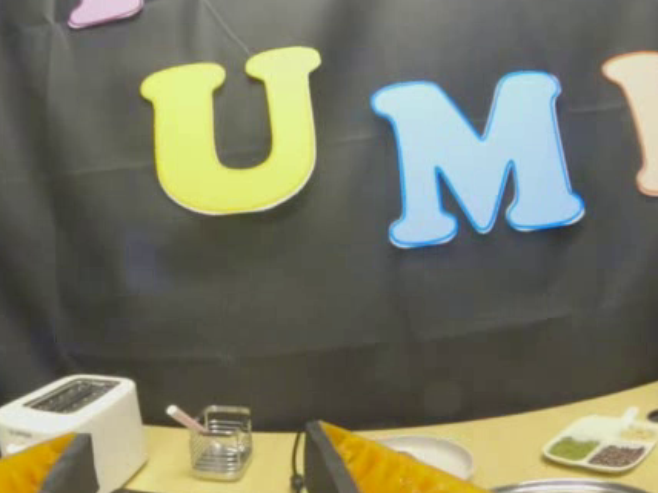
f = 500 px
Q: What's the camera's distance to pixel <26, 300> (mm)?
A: 868 mm.
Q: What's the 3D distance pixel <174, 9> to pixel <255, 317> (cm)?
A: 73.8 cm.
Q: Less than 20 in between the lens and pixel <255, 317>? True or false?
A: False.
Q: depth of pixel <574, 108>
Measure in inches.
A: 33.9 in.
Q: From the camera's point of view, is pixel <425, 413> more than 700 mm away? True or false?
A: True.
